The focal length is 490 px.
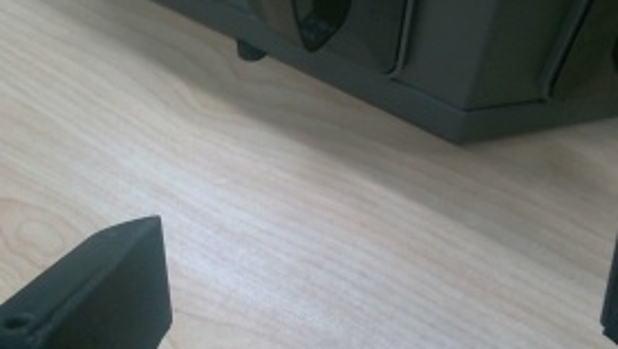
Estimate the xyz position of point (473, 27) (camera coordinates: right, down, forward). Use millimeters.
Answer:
(55, -49, 162)

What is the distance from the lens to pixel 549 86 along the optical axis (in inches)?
7.03

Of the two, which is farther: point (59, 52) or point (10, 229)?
point (59, 52)

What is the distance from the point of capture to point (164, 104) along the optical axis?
0.793ft

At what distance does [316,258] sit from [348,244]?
14mm

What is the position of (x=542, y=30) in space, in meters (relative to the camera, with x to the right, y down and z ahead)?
(0.079, -0.048, 0.161)

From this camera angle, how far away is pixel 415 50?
0.605 feet

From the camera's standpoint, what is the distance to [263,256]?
191 millimetres

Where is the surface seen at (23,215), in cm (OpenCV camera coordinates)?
(-11.8, 1.8, 20.9)

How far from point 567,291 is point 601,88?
0.270 ft

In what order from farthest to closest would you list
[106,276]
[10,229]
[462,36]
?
[10,229] → [462,36] → [106,276]

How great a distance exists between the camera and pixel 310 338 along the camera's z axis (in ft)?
0.562

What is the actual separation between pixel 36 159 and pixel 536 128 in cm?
22.2

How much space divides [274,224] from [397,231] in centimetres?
5.0

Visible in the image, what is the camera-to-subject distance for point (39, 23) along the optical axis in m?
0.281

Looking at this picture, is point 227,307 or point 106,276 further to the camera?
point 227,307

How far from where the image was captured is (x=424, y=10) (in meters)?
0.169

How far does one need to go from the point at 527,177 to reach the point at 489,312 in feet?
0.217

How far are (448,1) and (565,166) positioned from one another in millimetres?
99

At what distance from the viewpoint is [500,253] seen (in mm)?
186

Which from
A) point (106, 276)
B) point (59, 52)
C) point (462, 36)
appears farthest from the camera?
point (59, 52)

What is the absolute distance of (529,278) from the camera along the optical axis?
180 mm
